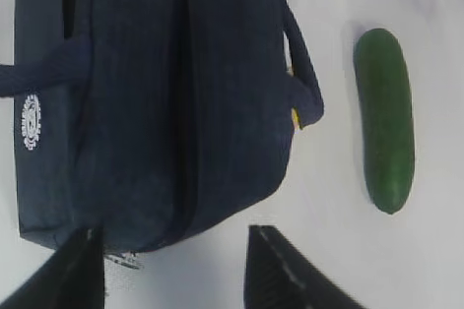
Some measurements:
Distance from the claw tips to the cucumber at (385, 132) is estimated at 36.0 cm.
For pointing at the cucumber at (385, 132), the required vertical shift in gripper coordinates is down.
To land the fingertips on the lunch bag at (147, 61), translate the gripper 1.1 cm left, 2.9 cm up and 9.8 cm forward.
